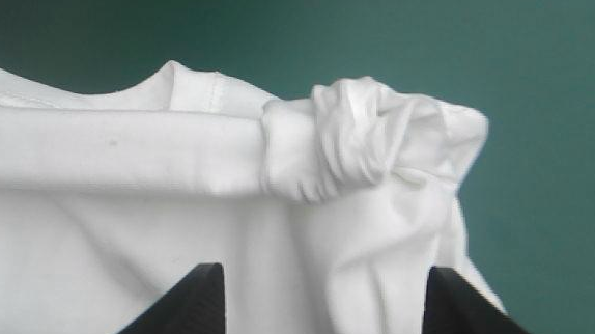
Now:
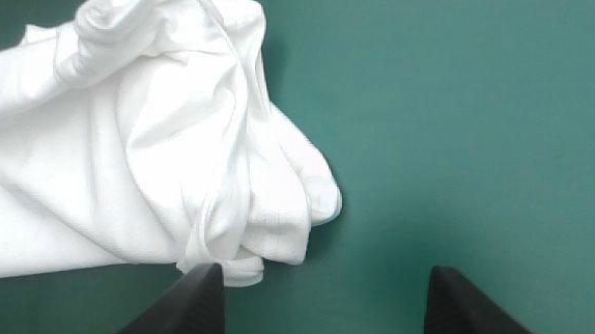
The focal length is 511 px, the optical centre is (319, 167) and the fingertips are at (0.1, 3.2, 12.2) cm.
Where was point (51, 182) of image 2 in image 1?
[177, 264]
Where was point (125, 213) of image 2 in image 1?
[276, 333]
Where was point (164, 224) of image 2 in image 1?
out of view
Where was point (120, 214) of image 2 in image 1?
[269, 333]
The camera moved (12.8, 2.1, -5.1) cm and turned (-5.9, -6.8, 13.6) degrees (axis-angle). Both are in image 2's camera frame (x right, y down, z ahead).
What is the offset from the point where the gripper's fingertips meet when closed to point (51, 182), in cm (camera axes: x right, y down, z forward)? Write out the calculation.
Match in image 1: (177, 264)
Lens distortion: small
Corrected for the turn = (177, 264) rotated by (5.9, 6.8, -13.6) degrees = (261, 232)
Parallax in x = 261 - 51 = 210 px
Pixels from centre = 261 - 319 = -58 px
Depth = (focal length * move right - pixels from centre * move ahead) / parallax = (511 * 12.8 - (-58) * (-5.1)) / 210 = (6540.8 - 295.8) / 210 = 6245 / 210 = 29.7 cm
Right of the camera: about -15.4 cm
Down from the camera: about 0.9 cm
From the fingertips = (right, down, depth) - fingertips = (-15.4, 0.9, 29.7) - (0.1, 3.2, 12.2) = (-15.5, -2.3, 17.5) cm
Between the fingers? no
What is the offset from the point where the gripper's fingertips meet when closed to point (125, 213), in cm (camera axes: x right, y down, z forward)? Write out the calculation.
Match in image 1: (276, 333)
Lens distortion: small
Corrected for the turn = (276, 333) rotated by (5.9, 6.8, -13.6) degrees = (370, 275)
Parallax in x = 370 - 125 = 245 px
Pixels from centre = 370 - 319 = 51 px
Depth = (focal length * move right - pixels from centre * move ahead) / parallax = (511 * 12.8 - 51 * (-5.1)) / 245 = (6540.8 - (-260.1)) / 245 = 6800.9 / 245 = 27.8 cm
Right of the camera: about -10.4 cm
Down from the camera: about 2.5 cm
From the fingertips = (right, down, depth) - fingertips = (-10.4, 2.5, 27.8) - (0.1, 3.2, 12.2) = (-10.5, -0.7, 15.6) cm
Between the fingers? no
